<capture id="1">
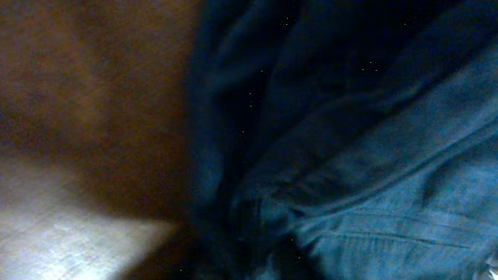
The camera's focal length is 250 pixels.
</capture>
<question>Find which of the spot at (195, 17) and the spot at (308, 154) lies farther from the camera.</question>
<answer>The spot at (308, 154)</answer>
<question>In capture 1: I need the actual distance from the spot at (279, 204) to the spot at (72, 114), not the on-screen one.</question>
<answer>68 mm</answer>
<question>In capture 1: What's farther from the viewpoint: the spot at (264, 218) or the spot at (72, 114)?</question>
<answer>The spot at (264, 218)</answer>
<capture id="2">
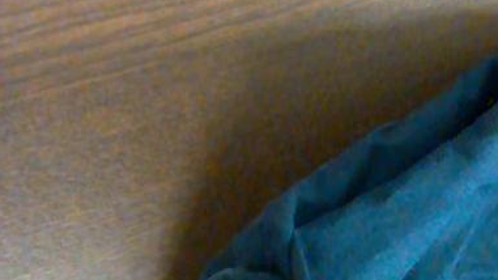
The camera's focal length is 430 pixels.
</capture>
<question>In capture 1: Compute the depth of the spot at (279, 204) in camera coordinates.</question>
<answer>91 mm</answer>
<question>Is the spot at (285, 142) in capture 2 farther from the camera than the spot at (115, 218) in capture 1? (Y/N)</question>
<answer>Y</answer>
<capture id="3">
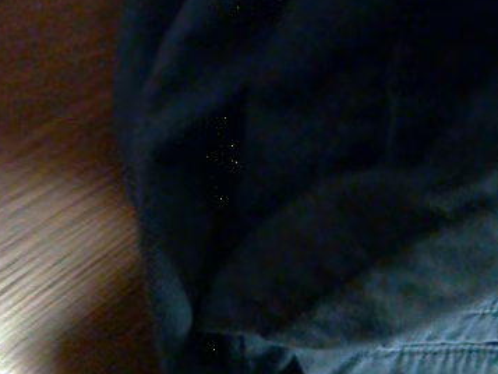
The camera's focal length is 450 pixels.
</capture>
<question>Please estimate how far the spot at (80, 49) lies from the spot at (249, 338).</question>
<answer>58 mm</answer>
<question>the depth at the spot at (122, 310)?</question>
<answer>91 mm</answer>
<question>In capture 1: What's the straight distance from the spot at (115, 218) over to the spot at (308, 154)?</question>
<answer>67 mm</answer>
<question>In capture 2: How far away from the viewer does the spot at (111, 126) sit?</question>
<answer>197 mm</answer>
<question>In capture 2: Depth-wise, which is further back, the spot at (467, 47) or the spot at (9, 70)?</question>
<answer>The spot at (467, 47)</answer>
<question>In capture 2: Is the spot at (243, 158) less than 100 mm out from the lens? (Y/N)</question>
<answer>N</answer>
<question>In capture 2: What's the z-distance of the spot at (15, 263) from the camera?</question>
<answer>197 mm</answer>
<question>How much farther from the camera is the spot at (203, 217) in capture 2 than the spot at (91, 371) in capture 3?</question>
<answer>113 mm</answer>
